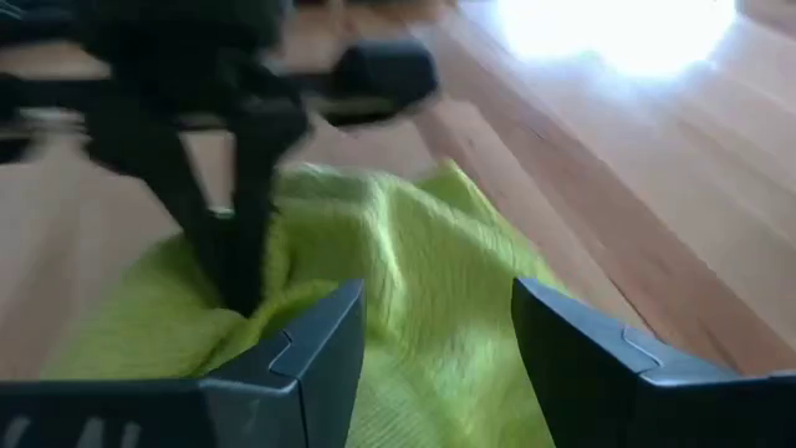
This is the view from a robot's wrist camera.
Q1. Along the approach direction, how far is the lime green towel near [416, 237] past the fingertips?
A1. Still 58 mm.

